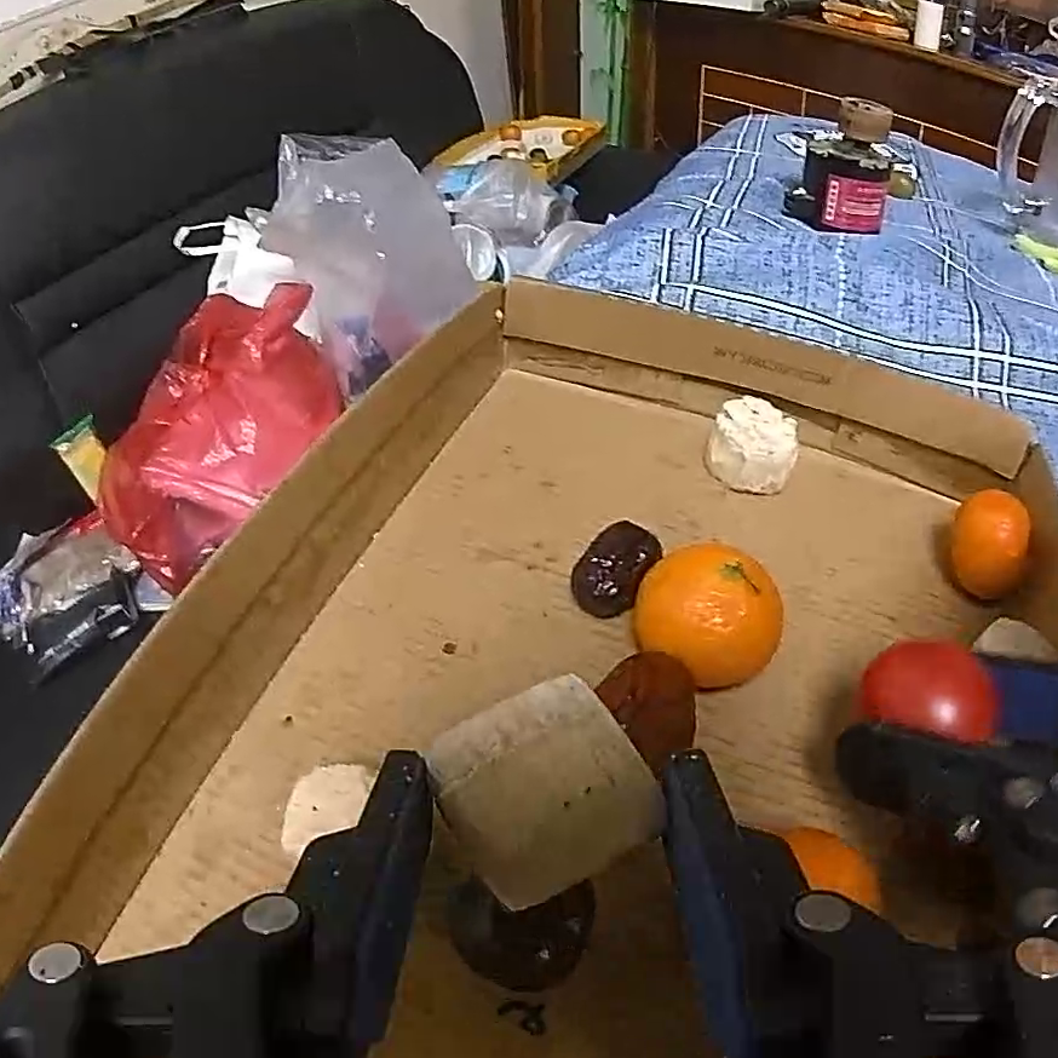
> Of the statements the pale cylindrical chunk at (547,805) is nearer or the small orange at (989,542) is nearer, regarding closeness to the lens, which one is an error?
the small orange is nearer
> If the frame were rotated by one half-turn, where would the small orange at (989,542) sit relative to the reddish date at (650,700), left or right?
left
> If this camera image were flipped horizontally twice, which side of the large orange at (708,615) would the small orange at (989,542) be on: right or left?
right
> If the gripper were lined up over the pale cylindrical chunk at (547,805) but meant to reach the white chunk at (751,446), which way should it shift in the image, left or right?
right
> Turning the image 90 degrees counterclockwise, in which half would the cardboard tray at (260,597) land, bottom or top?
bottom
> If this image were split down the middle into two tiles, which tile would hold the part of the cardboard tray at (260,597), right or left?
left
